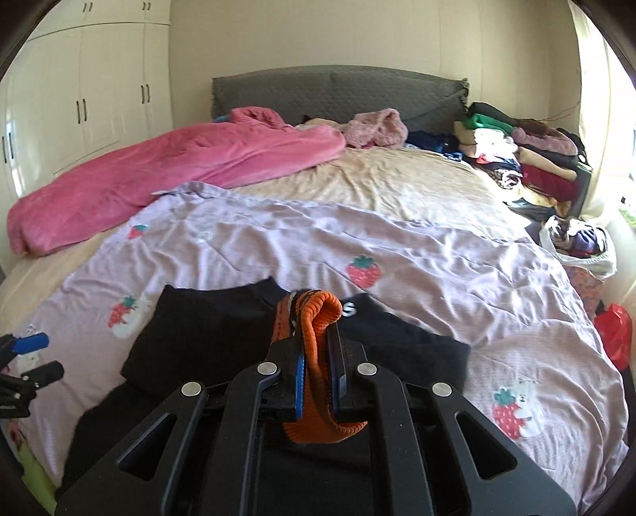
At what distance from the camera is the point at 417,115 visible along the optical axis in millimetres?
1435

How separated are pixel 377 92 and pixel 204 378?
1932mm

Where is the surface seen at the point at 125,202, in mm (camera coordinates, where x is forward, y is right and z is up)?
(608, -629, 193)

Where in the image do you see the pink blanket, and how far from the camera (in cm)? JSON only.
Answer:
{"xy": [158, 174], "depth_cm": 65.6}

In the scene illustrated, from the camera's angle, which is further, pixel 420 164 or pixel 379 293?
pixel 420 164

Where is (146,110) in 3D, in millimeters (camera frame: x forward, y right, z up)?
(1677, -1728, 1536)

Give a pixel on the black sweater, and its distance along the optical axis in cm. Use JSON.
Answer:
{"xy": [206, 333], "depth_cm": 26.6}

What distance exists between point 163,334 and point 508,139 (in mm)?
1761

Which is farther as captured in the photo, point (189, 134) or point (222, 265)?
point (189, 134)

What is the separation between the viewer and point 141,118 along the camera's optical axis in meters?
1.662

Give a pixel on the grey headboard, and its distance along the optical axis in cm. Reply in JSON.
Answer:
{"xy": [338, 91], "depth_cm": 152.0}

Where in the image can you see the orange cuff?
(318,317)

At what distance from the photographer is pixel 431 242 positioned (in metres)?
0.429

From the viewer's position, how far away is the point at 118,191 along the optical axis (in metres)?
0.612

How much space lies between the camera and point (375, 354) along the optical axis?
0.248 m

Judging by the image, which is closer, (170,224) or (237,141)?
(170,224)

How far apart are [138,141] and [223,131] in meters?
1.787

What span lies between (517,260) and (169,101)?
313.5cm

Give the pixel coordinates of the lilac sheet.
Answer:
(417, 257)

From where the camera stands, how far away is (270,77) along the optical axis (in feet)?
5.142

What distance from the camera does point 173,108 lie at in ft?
6.525

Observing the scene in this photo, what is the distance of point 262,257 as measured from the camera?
0.393 m
